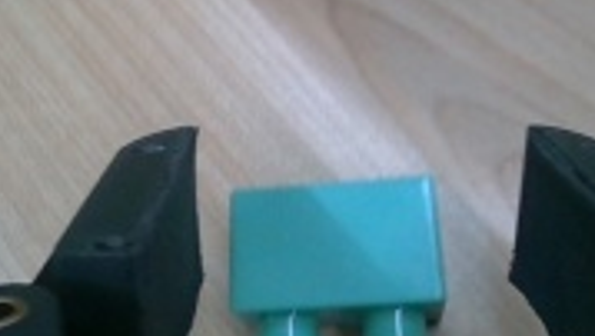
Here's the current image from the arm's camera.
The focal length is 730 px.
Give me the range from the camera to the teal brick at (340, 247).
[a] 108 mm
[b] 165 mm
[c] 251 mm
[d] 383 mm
a

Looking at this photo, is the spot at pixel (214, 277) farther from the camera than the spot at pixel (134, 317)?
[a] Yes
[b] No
a

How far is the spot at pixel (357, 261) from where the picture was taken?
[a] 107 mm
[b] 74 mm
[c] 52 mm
a

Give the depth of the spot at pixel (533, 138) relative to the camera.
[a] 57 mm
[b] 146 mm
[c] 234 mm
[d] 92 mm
d

